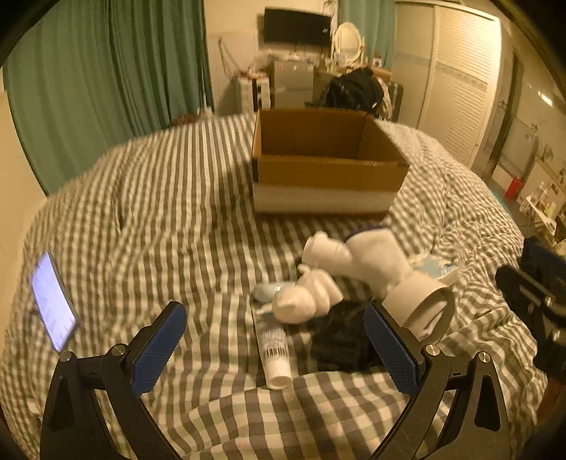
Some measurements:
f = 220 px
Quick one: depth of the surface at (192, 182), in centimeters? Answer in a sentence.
I'd say 39.0 centimetres.
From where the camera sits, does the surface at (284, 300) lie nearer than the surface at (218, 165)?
yes
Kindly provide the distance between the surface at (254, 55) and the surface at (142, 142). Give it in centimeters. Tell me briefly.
192.3 centimetres or so.
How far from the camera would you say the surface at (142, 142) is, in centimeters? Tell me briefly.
46.9 centimetres.
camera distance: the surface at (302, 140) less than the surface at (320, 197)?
no
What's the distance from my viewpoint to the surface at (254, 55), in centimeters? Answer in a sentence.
The surface at (254, 55) sits about 155.7 centimetres away.
